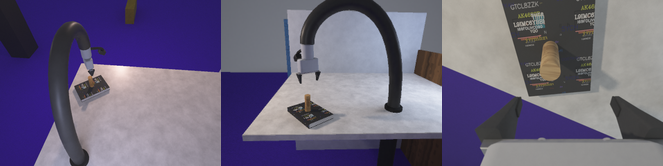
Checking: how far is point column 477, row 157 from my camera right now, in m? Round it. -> About 2.3m from the camera.
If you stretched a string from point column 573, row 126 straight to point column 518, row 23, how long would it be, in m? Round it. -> About 1.8m.
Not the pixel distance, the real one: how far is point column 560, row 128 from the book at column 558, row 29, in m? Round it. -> They're about 1.8m apart.
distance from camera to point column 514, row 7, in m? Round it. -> It's roughly 0.2m from the lens.
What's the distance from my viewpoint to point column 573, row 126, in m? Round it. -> About 1.9m from the camera.
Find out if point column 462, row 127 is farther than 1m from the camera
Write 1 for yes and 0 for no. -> 1
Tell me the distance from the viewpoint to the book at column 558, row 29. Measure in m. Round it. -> I'd say 0.2m.
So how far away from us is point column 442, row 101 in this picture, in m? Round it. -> Somewhere near 1.6m.
